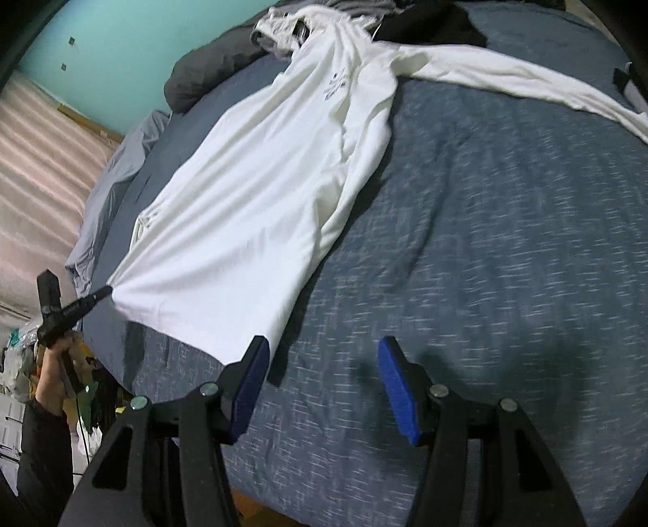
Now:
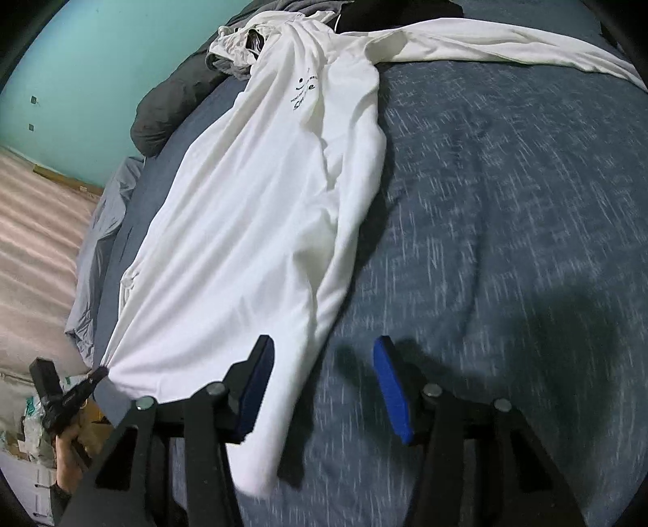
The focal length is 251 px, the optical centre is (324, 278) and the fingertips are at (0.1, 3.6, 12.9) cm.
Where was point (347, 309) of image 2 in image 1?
[338, 246]
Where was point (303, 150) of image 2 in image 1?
[327, 133]
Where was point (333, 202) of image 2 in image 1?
[342, 172]
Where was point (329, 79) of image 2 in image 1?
[358, 80]
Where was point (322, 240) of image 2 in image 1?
[330, 196]
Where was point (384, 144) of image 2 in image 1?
[388, 139]
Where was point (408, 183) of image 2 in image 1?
[397, 169]
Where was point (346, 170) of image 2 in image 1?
[356, 151]
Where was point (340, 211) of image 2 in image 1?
[347, 179]
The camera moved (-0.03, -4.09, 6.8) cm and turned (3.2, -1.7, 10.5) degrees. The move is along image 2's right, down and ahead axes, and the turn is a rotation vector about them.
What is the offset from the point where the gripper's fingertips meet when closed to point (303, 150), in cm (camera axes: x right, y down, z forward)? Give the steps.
Match in image 1: (327, 133)
Lens distortion: too large to triangulate
Depth by eye ≈ 21.8 cm
Right of the camera ≈ -2.1 cm
Down from the camera ≈ -12.3 cm
From the fingertips = (right, down, depth) - fingertips = (-2.1, -12.3, 21.8) - (0.1, 3.6, 12.9) = (-2.2, -15.9, 8.9) cm
Would the fingertips close on that exact spot? no
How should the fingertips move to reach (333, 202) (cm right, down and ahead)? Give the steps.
Match in image 1: (342, 172)
Lens distortion: too large to triangulate
Depth by eye ≈ 17.8 cm
Right of the camera ≈ 0.6 cm
Down from the camera ≈ -5.6 cm
From the fingertips = (right, down, depth) - fingertips = (0.6, -5.6, 17.8) - (0.1, 3.6, 12.9) = (0.5, -9.2, 4.9) cm
Would the fingertips close on that exact spot? no
